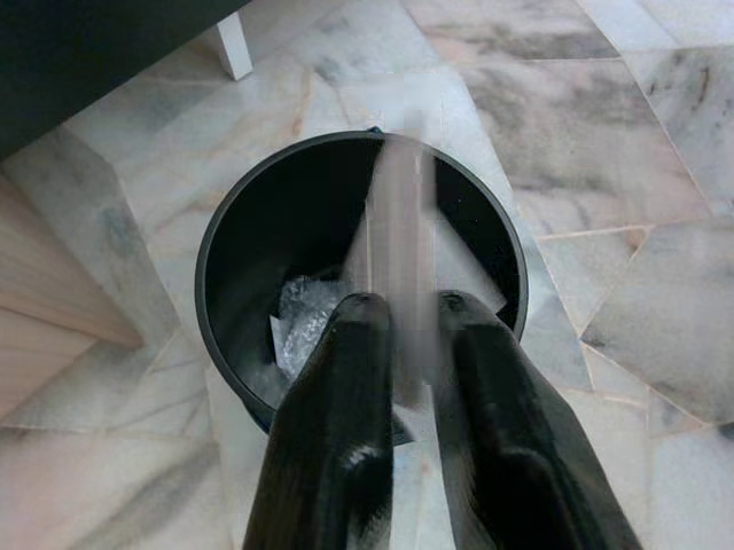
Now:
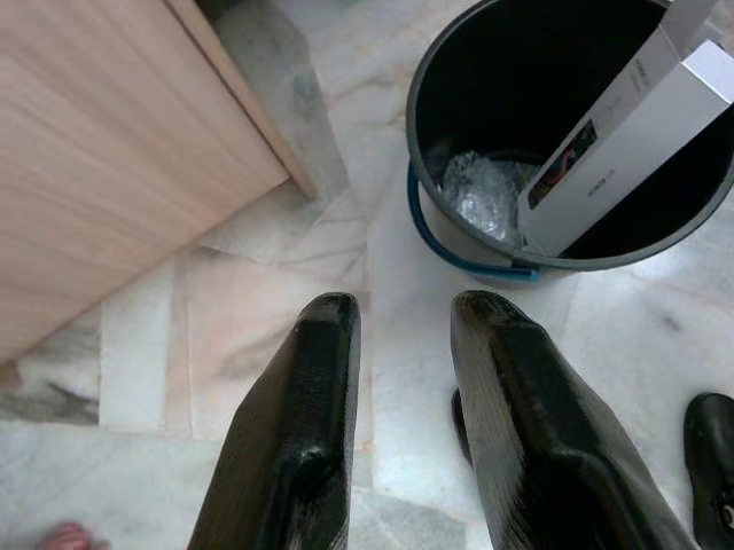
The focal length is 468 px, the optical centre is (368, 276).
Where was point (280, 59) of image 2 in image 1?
[84, 191]
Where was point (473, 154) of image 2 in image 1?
[303, 278]
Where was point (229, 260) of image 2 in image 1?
[43, 438]
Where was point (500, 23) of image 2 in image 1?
[291, 177]
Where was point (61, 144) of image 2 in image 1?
out of view
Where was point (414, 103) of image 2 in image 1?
[204, 286]
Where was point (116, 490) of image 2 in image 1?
out of view
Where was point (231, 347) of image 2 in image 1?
[53, 549]
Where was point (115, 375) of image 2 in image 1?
out of view
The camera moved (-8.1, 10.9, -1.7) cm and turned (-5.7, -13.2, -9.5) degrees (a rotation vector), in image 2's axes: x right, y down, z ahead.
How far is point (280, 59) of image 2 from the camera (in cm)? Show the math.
Match in image 1: (84, 191)
Lens distortion: small
With the camera's turn undone = (84, 191) rotated by (5.7, 13.2, 9.5) degrees = (229, 119)
Disparity in y = 119 − 59 = 60 px
Pixels from centre = 119 − 276 = -157 px
Depth = (focal length × move down − pixels from centre × move ahead) / disparity = (468 × 10.9 − (-157) × (-1.7)) / 60 = (5101.2 − 266.9) / 60 = 4834.3 / 60 = 80.6 cm
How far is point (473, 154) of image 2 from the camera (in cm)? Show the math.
Match in image 1: (303, 278)
Lens distortion: small
With the camera's turn undone = (303, 278) rotated by (5.7, 13.2, 9.5) degrees = (415, 230)
Disparity in y = 230 − 154 = 76 px
Pixels from centre = 230 − 276 = -46 px
Depth = (focal length × move down − pixels from centre × move ahead) / disparity = (468 × 10.9 − (-46) × (-1.7)) / 76 = (5101.2 − 78.2) / 76 = 5023 / 76 = 66.1 cm
